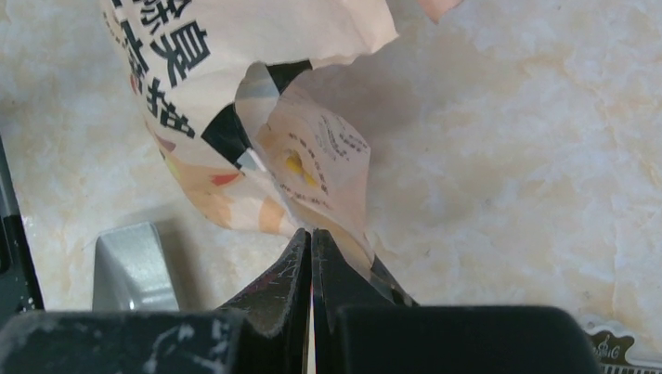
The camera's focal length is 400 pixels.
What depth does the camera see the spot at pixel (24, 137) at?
roughly 15 in
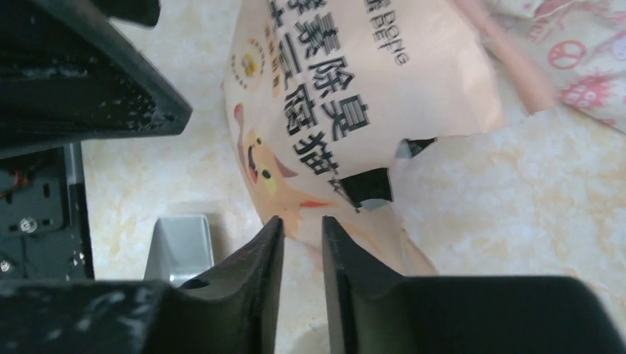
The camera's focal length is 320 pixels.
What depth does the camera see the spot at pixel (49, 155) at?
roughly 14 in
